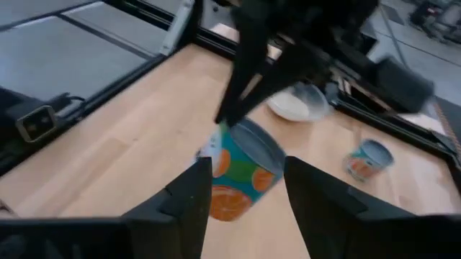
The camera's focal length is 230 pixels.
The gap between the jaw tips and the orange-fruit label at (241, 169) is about 5 centimetres.
